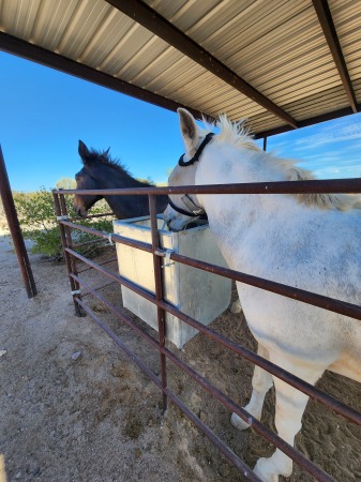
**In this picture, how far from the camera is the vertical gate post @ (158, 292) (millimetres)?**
~1536 mm

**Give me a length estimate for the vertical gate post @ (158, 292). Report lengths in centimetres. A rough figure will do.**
~134 cm

